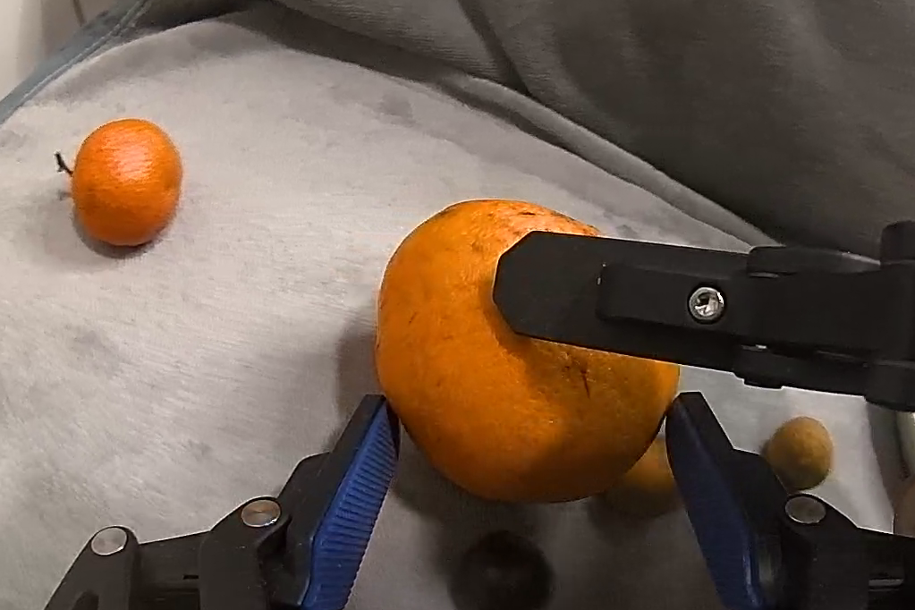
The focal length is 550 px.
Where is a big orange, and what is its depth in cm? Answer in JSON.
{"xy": [516, 419], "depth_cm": 9.8}
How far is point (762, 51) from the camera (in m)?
0.210
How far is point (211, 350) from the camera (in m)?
0.127
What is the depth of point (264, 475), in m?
0.115
